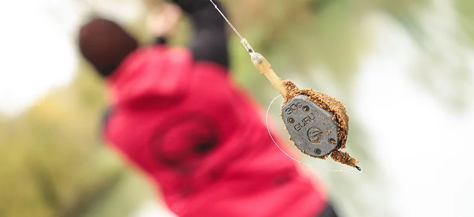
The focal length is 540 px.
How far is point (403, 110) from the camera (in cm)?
211.7
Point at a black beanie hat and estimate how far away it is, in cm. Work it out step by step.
Pixel: (105, 44)
Edges: (81, 27), (124, 58)
Apparent size = sqrt((124 - 81)^2 + (58 - 27)^2) = 53 px
True size ≈ 20.0 cm
Distance = focal length * true size / apparent size = 540 * 20.0 / 53 = 203.8 cm
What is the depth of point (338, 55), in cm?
249.8
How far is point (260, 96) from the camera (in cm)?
272.2
